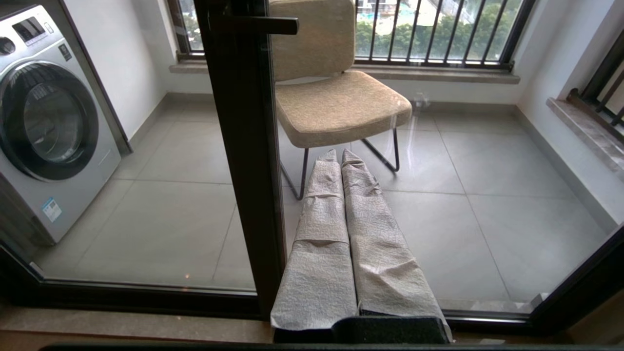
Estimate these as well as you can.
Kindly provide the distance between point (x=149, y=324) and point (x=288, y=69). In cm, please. 112.8 cm
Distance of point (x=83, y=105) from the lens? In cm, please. 123.2 cm
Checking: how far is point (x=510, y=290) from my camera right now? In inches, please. 45.6 in
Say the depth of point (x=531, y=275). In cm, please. 120.2 cm
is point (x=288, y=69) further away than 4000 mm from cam no
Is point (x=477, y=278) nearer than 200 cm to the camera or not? yes
